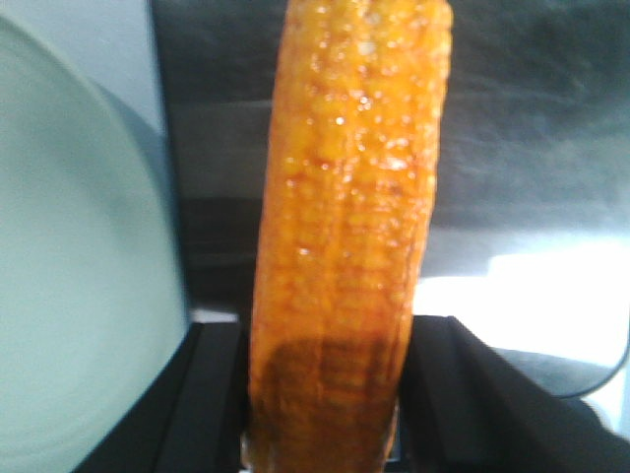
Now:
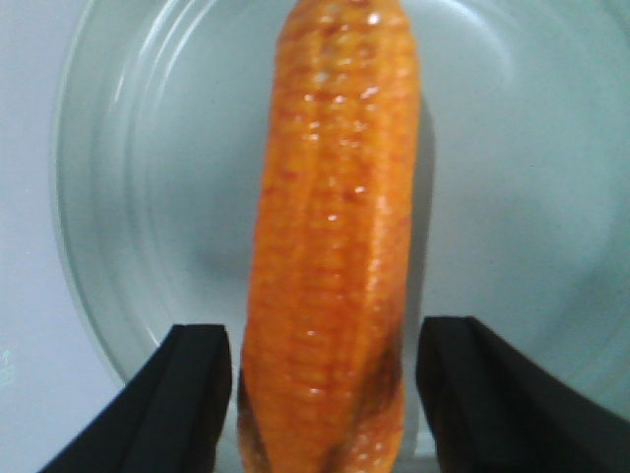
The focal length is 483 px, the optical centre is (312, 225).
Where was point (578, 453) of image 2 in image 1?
on the gripper
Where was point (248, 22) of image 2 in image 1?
out of view
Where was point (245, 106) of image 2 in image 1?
out of view
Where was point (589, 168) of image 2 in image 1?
[106, 223]
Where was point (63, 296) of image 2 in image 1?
out of view
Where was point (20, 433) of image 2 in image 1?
out of view
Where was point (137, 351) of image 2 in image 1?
out of view
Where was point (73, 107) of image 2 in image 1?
out of view
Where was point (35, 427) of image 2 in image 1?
out of view
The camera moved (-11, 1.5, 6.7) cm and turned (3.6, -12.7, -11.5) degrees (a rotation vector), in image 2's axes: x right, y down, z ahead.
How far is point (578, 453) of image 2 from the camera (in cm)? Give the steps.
Same point in image 1: it moves with the camera, so can't triangulate
Depth ≈ 6.8 cm
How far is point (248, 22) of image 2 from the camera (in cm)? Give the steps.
Same point in image 1: out of view, so can't triangulate
Depth ≈ 15.6 cm
